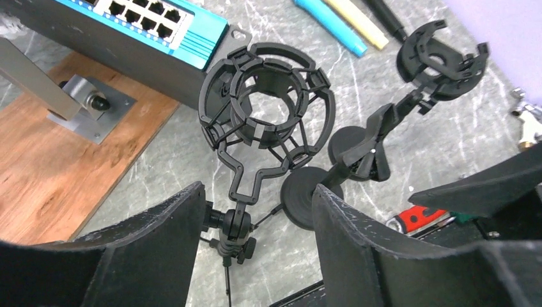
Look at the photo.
If I add a logo on one half, which half keeps it off the part of the wooden board at (62, 172), left or right? right
Mirror this picture across its vertical midline: is the wooden board at (62, 172) now right or left of centre? right
